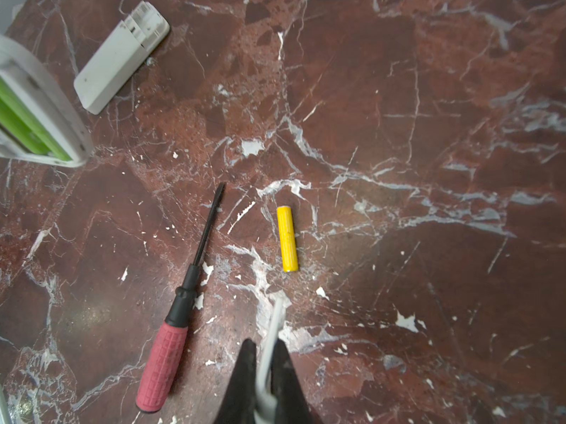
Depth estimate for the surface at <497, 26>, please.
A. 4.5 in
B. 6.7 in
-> B.
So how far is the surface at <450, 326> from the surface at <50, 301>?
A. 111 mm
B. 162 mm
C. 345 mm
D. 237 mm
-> C.
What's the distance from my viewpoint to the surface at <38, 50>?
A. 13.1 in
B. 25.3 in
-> A.
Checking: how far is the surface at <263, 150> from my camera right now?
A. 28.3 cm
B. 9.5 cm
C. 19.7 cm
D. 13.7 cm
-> C.
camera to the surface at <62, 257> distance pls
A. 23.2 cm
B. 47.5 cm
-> A.
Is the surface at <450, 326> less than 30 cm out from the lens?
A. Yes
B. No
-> A.
